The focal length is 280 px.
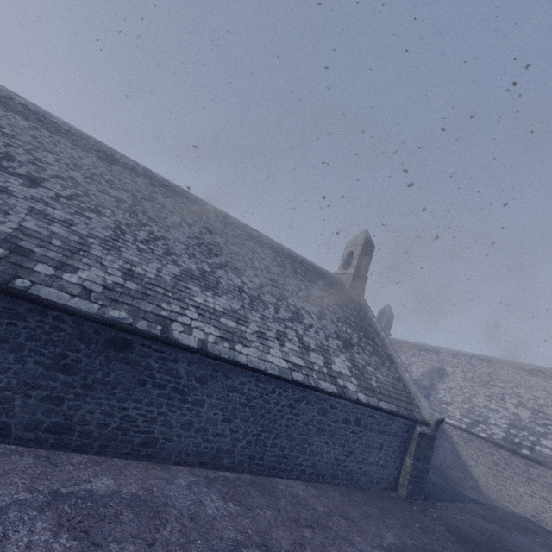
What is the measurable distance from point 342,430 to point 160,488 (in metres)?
6.15

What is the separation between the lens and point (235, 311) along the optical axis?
364 inches

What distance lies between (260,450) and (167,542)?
3.77 meters

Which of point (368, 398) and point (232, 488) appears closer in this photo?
point (232, 488)

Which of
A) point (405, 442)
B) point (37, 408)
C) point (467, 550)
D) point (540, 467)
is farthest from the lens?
point (540, 467)

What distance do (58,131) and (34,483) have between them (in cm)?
1213

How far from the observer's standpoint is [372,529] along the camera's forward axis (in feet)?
24.7

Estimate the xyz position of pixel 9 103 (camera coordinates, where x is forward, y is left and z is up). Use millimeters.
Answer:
(10406, 10032, 6520)

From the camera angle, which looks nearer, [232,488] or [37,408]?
[37,408]

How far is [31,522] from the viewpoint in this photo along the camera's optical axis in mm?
4133

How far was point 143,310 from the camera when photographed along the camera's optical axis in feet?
23.1

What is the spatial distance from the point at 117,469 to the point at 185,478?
1.54m

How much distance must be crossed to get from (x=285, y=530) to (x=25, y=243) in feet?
28.8

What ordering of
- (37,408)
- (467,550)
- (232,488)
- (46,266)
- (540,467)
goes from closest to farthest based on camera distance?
(37,408) → (46,266) → (232,488) → (467,550) → (540,467)

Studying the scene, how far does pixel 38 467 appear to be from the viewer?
5.25 meters

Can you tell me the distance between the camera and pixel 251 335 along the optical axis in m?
8.84

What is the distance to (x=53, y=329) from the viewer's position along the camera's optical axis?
5.95 meters

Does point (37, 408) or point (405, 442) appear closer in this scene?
point (37, 408)

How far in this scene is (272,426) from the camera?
8.37 metres

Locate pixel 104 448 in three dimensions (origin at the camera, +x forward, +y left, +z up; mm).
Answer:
(6312, 3916, -3955)

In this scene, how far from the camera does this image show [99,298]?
21.4 feet

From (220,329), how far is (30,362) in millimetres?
4245

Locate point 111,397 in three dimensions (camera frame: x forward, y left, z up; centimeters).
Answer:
(641, 382, -281)
